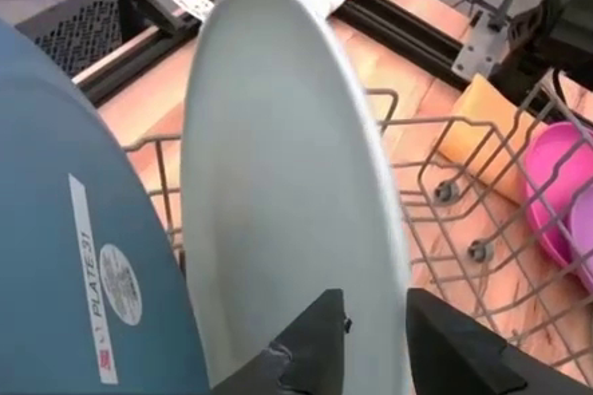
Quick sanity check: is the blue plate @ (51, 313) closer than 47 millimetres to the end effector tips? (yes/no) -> no
